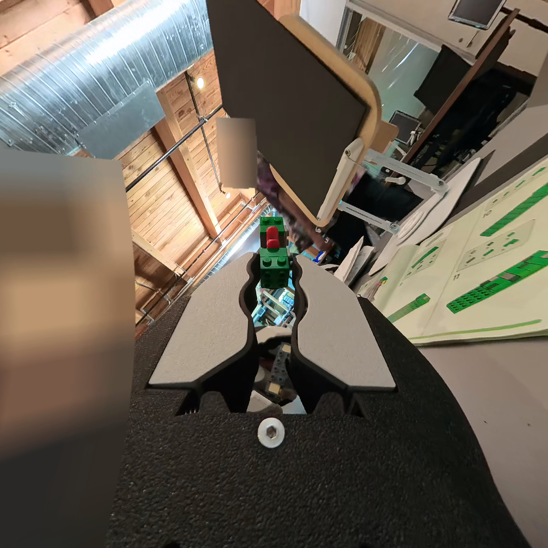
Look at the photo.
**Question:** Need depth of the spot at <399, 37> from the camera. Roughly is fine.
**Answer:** 2.8 metres

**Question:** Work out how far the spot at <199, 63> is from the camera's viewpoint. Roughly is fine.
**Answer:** 2.9 metres

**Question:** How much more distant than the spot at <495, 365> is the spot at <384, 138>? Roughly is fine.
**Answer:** 1.6 metres

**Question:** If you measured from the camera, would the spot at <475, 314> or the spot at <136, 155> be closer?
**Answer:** The spot at <475, 314>

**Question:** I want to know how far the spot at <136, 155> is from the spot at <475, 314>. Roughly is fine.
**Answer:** 3.7 metres

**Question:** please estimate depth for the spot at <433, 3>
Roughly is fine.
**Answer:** 2.4 metres

